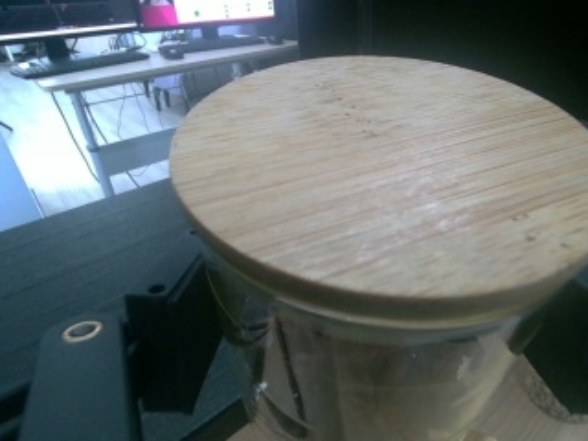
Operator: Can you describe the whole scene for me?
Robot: A clear container topped with a light wooden lid fills much of the view, with dark gripper parts on either side of it. Behind it is a dark surface, and in the upper left there is a bright room with a desk holding monitors and keyboards. Cables hang below the desk over a pale floor.
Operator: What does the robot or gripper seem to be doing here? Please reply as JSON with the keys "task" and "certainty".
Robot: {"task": "approaching or handling a clear jar with a wooden top", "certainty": "moderate"}
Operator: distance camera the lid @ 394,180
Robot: 6.4 cm
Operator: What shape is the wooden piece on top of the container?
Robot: It is a flat, round disc.
